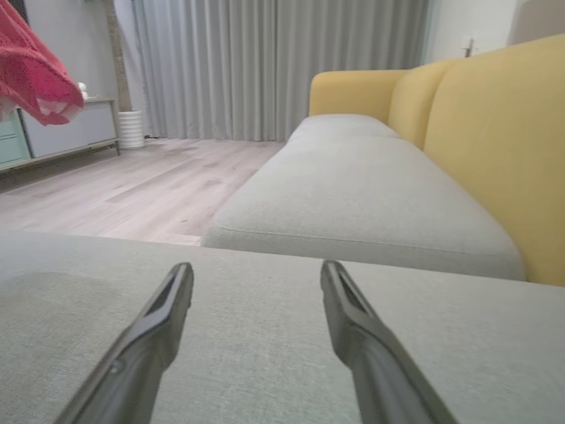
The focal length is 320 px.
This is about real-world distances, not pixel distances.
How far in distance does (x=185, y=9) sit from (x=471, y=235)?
150.91 inches

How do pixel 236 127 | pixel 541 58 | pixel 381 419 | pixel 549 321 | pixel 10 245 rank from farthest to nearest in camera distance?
pixel 236 127 → pixel 541 58 → pixel 10 245 → pixel 549 321 → pixel 381 419

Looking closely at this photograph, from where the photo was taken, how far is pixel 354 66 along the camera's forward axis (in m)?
3.37

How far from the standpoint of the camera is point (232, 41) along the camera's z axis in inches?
136.52

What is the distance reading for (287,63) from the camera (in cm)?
344.8

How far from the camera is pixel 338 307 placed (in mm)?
87

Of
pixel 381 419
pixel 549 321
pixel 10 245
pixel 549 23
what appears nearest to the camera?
pixel 381 419

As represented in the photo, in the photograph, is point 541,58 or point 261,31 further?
point 261,31

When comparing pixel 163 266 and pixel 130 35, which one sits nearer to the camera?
pixel 163 266

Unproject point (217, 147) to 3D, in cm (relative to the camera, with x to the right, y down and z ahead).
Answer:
(-67.6, -67.0, 335.0)

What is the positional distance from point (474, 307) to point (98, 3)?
150.85 inches

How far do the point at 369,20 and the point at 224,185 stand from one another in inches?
91.18

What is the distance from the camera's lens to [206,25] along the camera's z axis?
345.3 centimetres

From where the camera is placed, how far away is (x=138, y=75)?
360.3cm

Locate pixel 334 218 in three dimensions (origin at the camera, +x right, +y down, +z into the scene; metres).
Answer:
(0.091, 0.013, 0.575)

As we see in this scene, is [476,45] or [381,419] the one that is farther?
[476,45]

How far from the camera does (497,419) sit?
0.19 m

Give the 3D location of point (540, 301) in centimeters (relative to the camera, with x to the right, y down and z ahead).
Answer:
(25.7, 8.9, 32.6)

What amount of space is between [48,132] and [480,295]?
8.645ft

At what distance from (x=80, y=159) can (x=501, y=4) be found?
3.08m

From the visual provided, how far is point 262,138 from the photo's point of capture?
147.71 inches

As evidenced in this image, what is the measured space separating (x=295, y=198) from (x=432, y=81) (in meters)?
1.16

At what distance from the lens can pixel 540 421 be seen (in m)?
0.19
